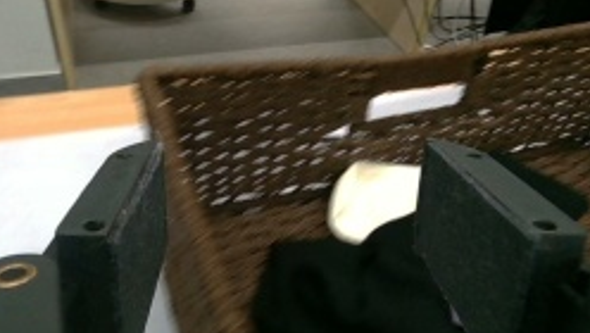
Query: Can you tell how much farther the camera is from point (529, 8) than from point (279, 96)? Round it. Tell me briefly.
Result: Around 1.28m deeper.
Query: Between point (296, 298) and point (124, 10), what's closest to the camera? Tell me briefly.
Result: Point (296, 298), by the look of it.
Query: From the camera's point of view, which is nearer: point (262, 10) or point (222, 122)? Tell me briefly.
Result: Point (222, 122) is closest.
